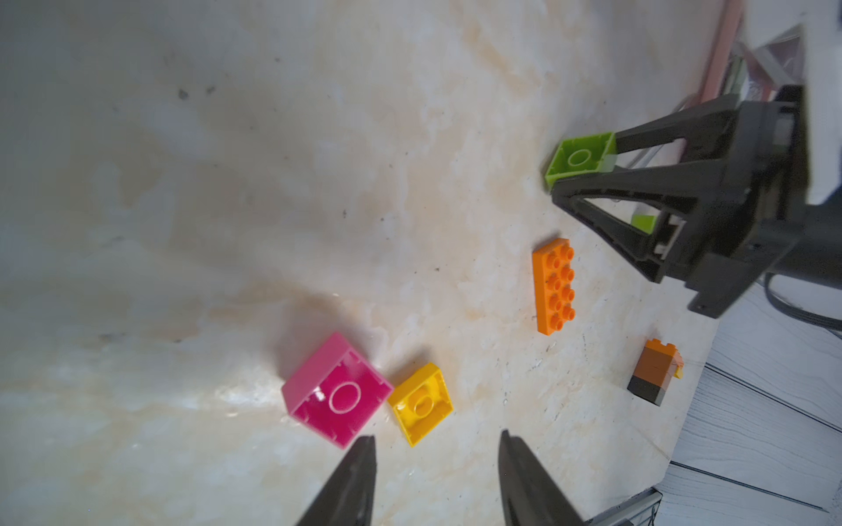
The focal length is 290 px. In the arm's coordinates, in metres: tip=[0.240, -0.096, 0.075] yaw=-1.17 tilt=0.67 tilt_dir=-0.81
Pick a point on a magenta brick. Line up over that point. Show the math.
Magenta brick: at (334, 391)
Going straight down, the gripper lands at: (371, 380)
Gap right in the image ~ -0.017 m
Gap up in the image ~ 0.001 m
Image right, in the arm's axes = (cos(yaw), sin(yaw)) = (cos(-1.17), sin(-1.17)) = (0.390, -0.921)
Image up, in the arm's axes = (-sin(yaw), cos(yaw)) = (0.921, 0.390)
Move = gap right * image right + gap up * image up = -0.017 * (0.390, -0.921) + 0.001 * (0.921, 0.390) = (-0.006, 0.016) m
Target = tip + move = (0.240, -0.096) + (-0.006, 0.016) = (0.234, -0.080) m
Length of the move = sqrt((-0.006)**2 + 0.016**2) = 0.017 m
Lined up before moving (within 0.02 m)? 0.017 < 0.02, so yes
